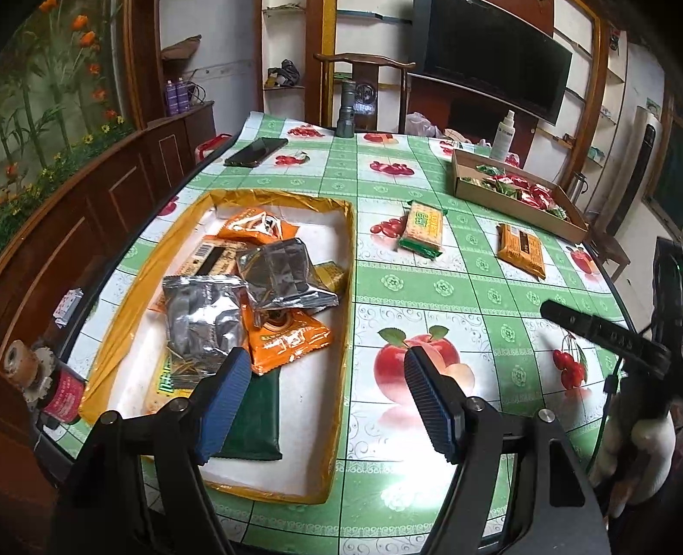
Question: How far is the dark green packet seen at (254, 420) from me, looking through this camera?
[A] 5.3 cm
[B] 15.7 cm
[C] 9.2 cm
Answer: B

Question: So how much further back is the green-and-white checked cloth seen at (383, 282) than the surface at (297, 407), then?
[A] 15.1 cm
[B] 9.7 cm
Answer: B

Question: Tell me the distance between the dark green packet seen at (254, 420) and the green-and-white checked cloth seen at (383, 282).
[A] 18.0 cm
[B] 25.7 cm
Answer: A

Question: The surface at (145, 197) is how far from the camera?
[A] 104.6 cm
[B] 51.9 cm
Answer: A

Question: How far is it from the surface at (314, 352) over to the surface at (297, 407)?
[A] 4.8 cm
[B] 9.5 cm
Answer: A

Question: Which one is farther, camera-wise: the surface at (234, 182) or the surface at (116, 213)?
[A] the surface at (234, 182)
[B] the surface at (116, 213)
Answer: B

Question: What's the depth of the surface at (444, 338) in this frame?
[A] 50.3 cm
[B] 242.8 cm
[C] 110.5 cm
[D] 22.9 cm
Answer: D

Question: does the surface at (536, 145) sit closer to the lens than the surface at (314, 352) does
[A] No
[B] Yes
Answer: A

